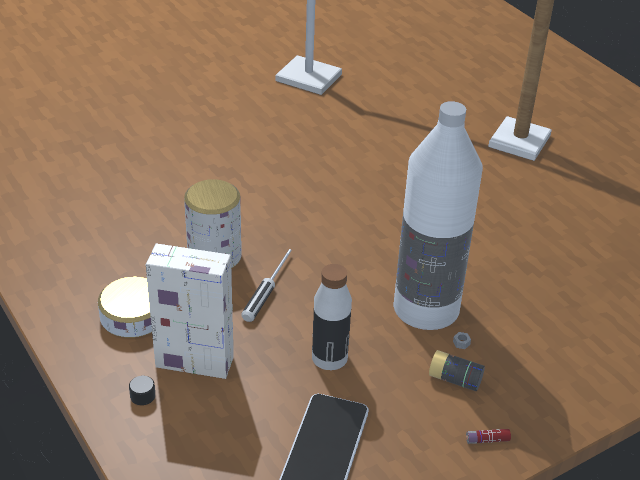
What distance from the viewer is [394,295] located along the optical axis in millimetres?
1399

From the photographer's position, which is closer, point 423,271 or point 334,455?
point 334,455

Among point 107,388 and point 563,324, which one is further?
point 563,324

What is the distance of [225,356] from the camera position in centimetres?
127.0

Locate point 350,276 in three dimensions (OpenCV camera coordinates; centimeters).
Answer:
(4.2, 5.0, 144.6)

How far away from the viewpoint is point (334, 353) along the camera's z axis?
1.292 metres

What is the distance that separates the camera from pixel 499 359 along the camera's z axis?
4.379ft

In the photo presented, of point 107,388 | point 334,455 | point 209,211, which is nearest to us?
point 334,455

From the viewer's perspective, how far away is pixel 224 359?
4.172ft

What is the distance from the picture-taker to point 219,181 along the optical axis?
4.657 feet

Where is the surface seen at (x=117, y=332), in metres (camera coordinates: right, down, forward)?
(-0.256, 0.117, 1.335)

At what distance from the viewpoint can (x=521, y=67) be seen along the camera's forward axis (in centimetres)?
189.2

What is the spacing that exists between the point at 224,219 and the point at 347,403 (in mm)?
299

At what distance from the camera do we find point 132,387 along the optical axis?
1.250 metres

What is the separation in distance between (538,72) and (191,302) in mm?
705

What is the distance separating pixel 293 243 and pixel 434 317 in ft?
0.819

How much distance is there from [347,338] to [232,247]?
0.751 feet

